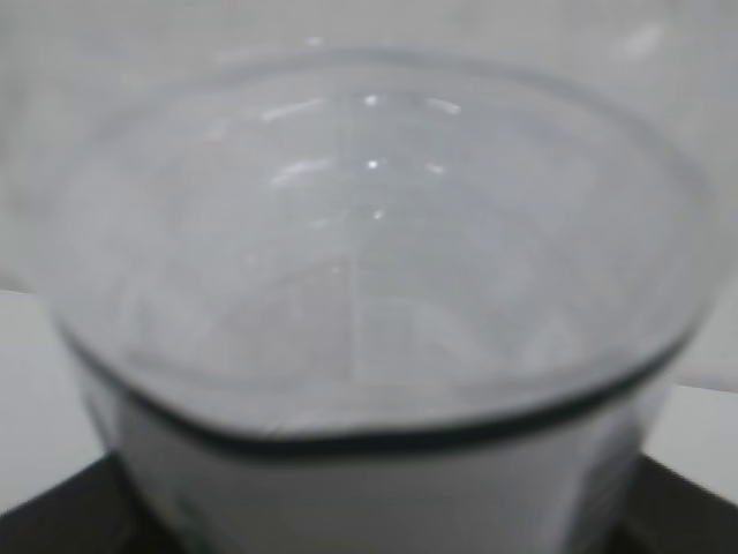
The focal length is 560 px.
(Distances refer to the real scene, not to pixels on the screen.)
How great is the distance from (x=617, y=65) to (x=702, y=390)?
0.248m

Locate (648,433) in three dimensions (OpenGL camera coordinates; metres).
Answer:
(0.184, -0.118, -0.379)

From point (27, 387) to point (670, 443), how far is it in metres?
0.420

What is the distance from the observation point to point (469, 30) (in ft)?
1.192

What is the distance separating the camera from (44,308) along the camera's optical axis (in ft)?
1.473

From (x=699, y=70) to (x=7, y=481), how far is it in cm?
46.8

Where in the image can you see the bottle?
[369, 231]

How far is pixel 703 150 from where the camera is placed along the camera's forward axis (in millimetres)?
380

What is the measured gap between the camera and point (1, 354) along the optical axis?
396 mm

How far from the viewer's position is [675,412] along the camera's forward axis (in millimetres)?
399

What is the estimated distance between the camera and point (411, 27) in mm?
366

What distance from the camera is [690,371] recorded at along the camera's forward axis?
455 millimetres

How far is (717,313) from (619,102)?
18.4 centimetres

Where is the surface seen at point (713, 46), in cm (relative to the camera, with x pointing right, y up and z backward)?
(20.8, 12.8, -34.8)

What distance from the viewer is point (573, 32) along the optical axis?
356 mm
